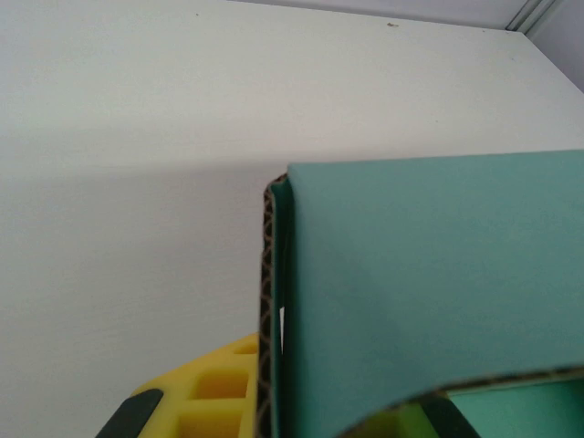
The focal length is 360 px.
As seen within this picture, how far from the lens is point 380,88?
1.285ft

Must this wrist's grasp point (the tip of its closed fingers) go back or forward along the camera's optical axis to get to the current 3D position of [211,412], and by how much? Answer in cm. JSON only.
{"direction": "back", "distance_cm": 3.6}

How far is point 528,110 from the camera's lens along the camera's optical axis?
476 millimetres

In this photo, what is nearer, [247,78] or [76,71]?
[76,71]

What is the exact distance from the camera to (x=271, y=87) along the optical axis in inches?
13.24

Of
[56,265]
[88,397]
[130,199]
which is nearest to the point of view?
[88,397]

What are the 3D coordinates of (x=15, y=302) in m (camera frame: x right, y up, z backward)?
(-0.141, -0.043, -0.183)

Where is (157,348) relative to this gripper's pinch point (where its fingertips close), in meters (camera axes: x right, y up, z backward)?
(-0.073, -0.035, -0.099)

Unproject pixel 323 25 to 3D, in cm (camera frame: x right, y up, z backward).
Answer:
(4.1, 23.3, -42.7)

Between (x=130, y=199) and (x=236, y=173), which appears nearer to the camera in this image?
(x=130, y=199)

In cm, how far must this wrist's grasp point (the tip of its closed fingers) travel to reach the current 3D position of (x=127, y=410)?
4.6

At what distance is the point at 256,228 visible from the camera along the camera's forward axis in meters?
0.251

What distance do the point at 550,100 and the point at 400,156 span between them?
0.344 m

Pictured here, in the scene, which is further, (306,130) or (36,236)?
(306,130)

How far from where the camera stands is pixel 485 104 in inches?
17.68

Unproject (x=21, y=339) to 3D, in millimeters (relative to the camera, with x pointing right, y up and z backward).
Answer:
(-133, -60, -175)

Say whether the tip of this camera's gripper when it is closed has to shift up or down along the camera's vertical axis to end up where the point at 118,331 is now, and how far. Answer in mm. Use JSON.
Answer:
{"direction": "down", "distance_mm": 26}

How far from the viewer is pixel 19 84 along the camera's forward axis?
0.252 m

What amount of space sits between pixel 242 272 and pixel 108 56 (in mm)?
216

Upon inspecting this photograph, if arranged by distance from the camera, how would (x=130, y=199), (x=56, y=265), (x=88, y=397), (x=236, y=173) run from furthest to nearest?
(x=236, y=173)
(x=130, y=199)
(x=56, y=265)
(x=88, y=397)

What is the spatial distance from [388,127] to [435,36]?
24.9cm

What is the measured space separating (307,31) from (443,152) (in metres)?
0.206

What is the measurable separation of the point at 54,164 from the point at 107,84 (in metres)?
0.085

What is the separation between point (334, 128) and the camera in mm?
333

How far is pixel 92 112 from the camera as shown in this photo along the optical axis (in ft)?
0.848

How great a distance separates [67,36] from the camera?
0.289m

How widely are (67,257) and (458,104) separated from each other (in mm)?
431
